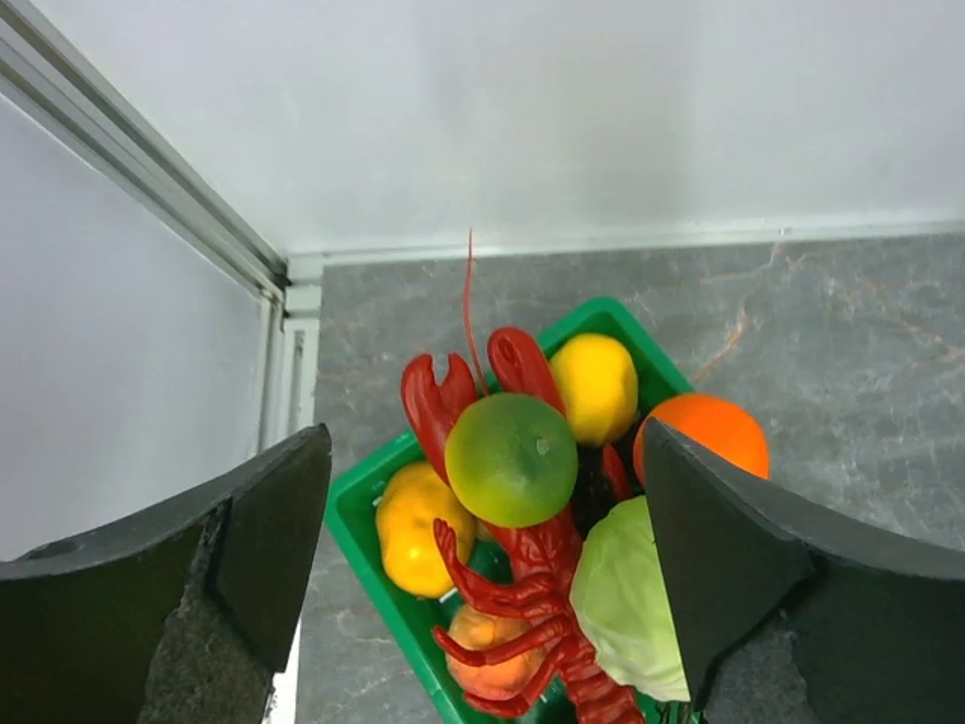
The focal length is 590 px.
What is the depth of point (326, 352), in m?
0.485
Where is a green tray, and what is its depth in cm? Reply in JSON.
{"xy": [410, 617], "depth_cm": 37.0}
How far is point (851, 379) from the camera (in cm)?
43.9
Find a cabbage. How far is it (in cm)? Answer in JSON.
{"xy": [618, 596], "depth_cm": 27.8}
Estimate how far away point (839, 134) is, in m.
0.378
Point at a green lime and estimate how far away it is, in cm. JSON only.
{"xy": [510, 445], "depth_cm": 30.6}
